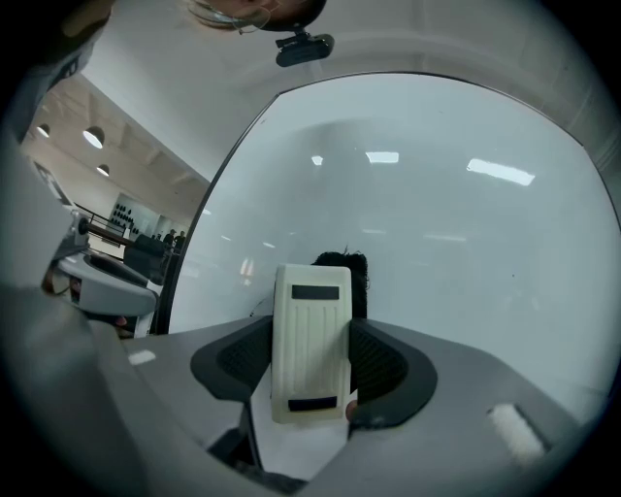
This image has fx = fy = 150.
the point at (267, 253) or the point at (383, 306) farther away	the point at (267, 253)
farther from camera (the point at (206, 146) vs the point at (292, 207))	the point at (206, 146)
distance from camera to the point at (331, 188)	15.0cm
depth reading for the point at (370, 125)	16.2cm
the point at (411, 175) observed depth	12.2cm
